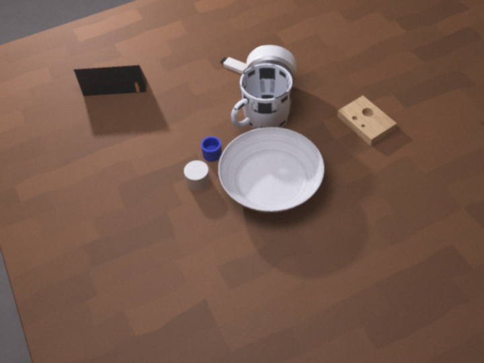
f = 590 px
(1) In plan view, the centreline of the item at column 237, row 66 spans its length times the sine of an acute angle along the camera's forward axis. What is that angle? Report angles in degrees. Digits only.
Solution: 32
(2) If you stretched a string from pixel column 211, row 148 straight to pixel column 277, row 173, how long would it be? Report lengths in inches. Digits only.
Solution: 4.7
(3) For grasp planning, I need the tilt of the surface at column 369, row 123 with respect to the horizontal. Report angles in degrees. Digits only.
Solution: 0
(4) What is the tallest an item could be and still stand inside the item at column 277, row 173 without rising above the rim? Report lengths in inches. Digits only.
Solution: 1.3
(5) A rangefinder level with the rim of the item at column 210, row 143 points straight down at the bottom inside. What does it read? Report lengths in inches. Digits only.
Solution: 0.8
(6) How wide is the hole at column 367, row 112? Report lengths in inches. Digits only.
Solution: 0.8
